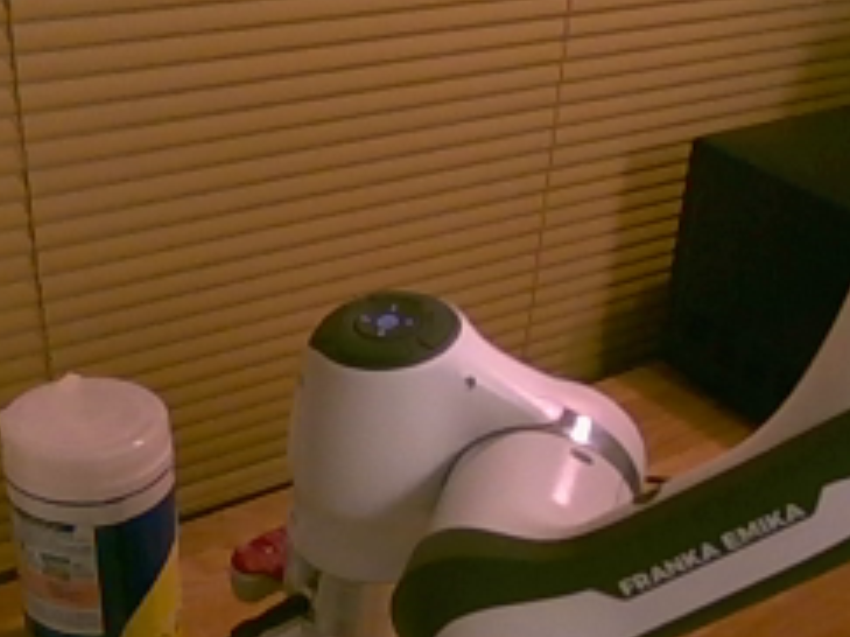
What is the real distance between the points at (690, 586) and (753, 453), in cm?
6.1
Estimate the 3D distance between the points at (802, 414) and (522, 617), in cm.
14.2
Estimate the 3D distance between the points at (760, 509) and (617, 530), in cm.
6.0
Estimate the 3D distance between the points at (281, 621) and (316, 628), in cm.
2.5
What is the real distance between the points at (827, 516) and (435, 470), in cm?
20.0
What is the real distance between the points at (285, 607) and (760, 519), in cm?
28.0
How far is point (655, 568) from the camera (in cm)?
57.2
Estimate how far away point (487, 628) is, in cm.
59.4
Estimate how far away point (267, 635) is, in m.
0.731
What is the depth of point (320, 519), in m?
0.699
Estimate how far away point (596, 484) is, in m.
0.645
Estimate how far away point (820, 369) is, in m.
0.560
